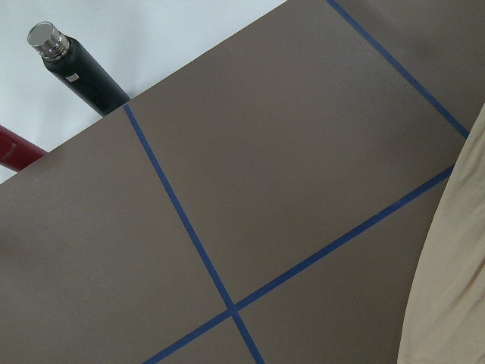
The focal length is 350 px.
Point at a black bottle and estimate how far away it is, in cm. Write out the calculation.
Location: (66, 58)
Edge pixels: (63, 82), (90, 54)
Span in pixels = √((90 − 63)² + (82 − 54)²) = 39 px
Real span ≈ 6.7 cm
Distance = focal length × real span ÷ span in pixels = 350 × 6.7 ÷ 39 = 60.1 cm
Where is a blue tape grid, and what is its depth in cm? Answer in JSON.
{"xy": [233, 309], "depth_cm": 47.9}
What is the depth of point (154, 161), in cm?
58.0
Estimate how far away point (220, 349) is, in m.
0.466
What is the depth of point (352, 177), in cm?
50.3
